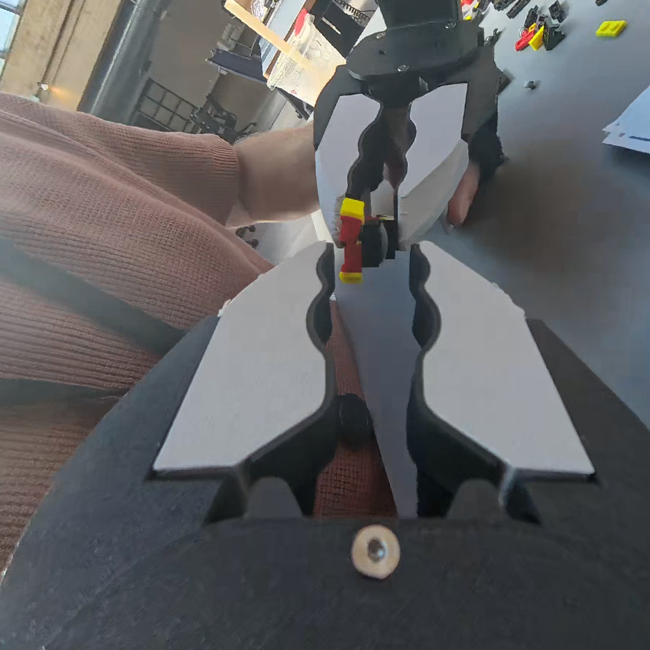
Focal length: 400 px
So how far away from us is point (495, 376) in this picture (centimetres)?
7.6 cm

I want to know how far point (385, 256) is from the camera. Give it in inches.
5.7 in

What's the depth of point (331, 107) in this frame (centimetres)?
19.9 cm

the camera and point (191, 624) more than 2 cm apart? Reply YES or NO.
YES

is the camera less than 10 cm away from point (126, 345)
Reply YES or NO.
NO

